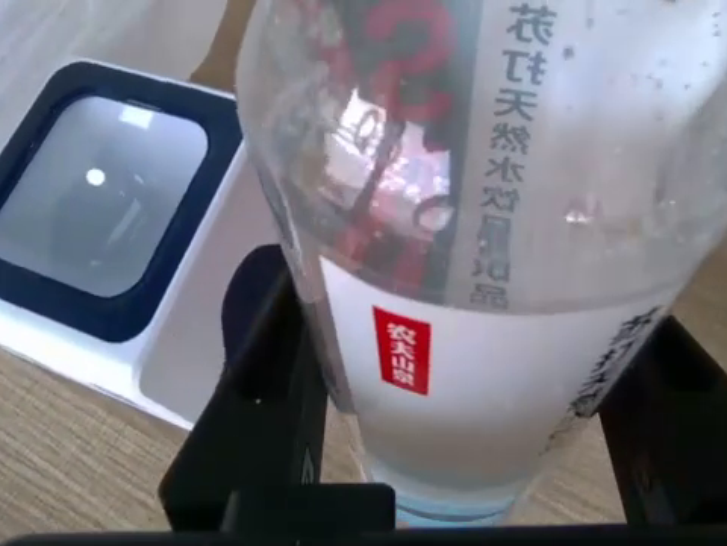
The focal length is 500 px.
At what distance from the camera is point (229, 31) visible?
287 mm

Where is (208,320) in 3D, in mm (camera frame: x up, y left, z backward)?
(-18, 58, -193)

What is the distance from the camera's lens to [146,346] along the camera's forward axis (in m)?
0.174

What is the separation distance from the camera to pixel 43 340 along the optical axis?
177mm

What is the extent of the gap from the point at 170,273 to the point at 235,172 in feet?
0.146

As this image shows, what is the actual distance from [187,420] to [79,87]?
145mm

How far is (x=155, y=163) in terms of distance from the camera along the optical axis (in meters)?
0.198

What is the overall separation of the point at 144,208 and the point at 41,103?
71mm

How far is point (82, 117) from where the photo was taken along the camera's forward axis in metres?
0.211

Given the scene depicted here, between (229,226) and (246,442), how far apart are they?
0.126m

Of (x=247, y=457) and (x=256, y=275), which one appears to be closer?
(x=247, y=457)

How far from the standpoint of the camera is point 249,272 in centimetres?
20.6

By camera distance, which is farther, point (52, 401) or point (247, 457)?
point (52, 401)

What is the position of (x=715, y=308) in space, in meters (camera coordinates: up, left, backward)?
(-0.015, -0.150, -0.197)

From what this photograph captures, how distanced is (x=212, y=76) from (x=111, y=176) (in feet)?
0.356

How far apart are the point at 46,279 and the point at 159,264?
39 mm

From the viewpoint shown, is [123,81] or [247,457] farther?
[123,81]

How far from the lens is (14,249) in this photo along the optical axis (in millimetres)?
191

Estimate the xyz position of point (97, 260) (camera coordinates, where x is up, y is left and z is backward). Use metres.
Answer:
(0.005, 0.095, -0.186)

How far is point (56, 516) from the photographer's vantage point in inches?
7.83

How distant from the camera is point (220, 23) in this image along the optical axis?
0.941ft
